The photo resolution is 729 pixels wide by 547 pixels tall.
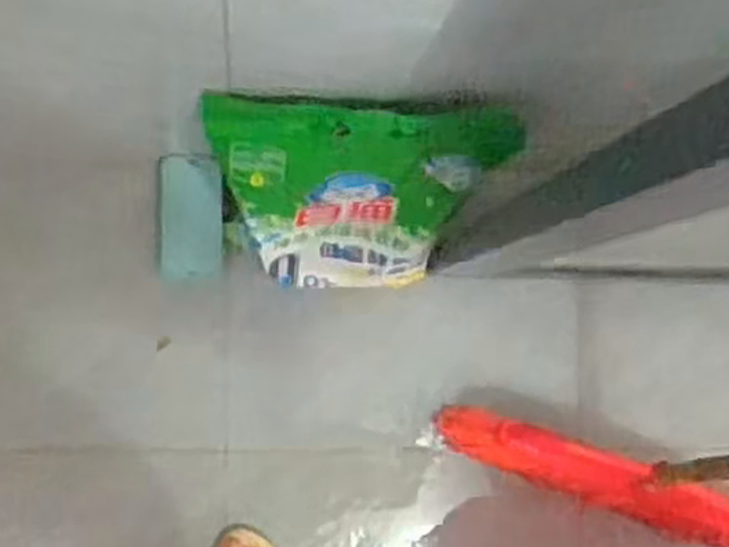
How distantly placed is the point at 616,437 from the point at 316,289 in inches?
16.23

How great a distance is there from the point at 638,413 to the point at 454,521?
0.842 feet

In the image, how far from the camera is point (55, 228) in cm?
111.8

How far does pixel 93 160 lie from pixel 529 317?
1.723 feet

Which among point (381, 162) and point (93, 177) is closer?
point (381, 162)

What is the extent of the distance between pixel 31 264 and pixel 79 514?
0.963 ft

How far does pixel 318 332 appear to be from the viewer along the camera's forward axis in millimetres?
1150

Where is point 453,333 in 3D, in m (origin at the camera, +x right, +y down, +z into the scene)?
(0.102, 0.069, 1.163)

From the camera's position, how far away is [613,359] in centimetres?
120.3

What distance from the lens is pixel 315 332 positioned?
3.774 feet

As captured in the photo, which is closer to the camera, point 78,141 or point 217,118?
point 217,118

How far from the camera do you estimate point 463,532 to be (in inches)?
47.58

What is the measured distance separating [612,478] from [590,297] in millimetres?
229

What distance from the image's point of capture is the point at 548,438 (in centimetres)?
103.5

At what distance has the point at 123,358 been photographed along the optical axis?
3.754 feet

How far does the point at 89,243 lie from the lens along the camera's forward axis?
112.2cm

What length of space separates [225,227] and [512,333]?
0.355 metres

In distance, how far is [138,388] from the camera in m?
1.145

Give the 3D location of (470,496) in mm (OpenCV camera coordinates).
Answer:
(126, 266, 1206)

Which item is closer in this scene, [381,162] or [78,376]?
[381,162]

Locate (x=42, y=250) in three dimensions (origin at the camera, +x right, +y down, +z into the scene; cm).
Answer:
(-36.1, -2.6, 112.2)
